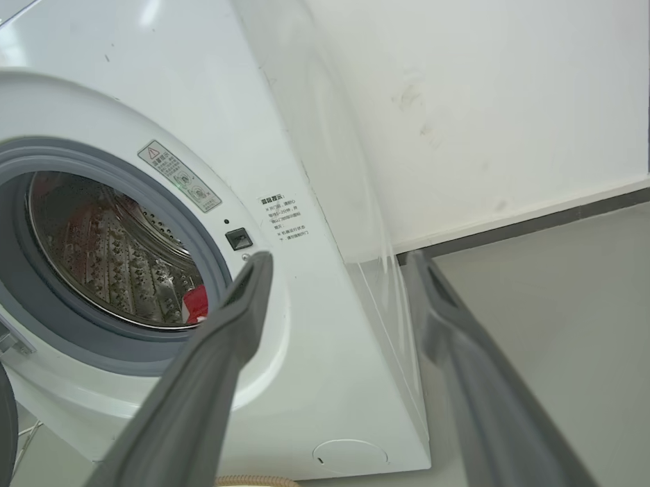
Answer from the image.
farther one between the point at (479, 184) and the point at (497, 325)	The point at (479, 184)
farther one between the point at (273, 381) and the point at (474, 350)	The point at (273, 381)
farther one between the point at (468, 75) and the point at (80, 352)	The point at (468, 75)
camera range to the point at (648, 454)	17.4 inches
